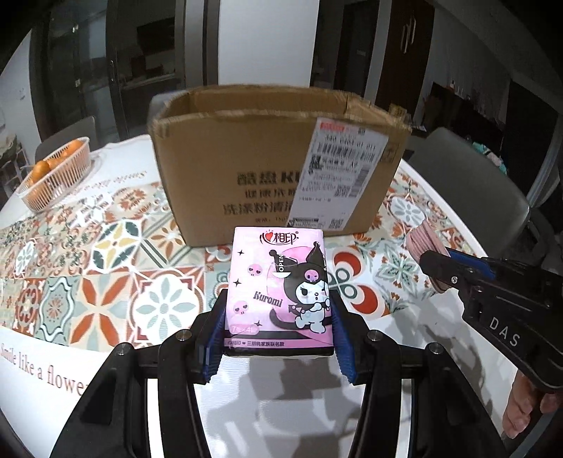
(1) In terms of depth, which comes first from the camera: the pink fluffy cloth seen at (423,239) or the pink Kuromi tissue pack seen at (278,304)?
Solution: The pink Kuromi tissue pack
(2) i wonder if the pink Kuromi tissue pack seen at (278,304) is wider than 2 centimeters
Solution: Yes
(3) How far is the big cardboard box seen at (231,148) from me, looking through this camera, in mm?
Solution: 152 millimeters
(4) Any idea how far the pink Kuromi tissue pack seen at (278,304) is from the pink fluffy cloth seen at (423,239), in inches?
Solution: 4.9 inches
